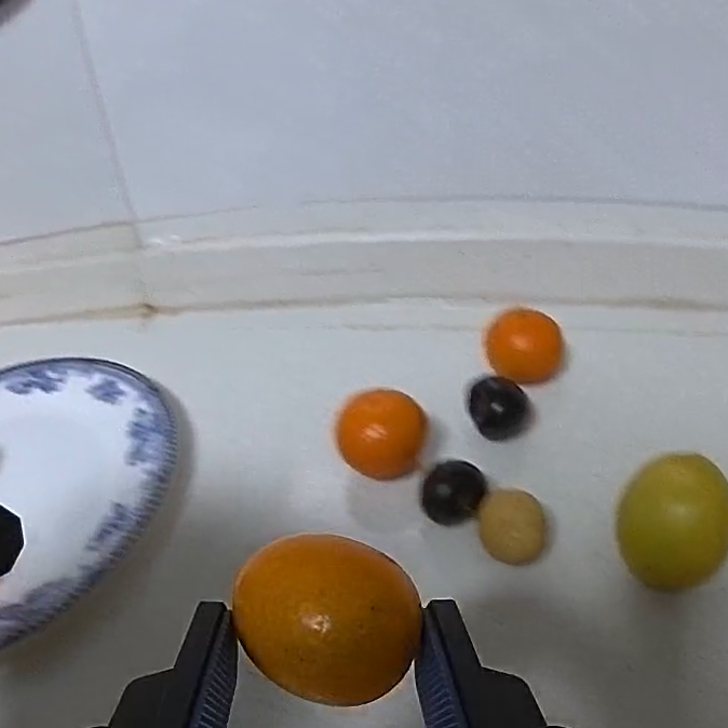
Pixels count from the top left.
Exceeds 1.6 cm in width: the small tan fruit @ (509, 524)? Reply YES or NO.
YES
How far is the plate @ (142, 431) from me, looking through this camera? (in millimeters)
About 326 mm.
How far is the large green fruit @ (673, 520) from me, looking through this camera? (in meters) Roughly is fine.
The large green fruit @ (673, 520) sits about 0.21 m away.
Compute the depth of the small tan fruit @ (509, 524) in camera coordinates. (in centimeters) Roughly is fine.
24 cm or so.
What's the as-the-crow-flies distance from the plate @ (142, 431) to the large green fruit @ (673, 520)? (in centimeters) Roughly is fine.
It's about 24 cm.
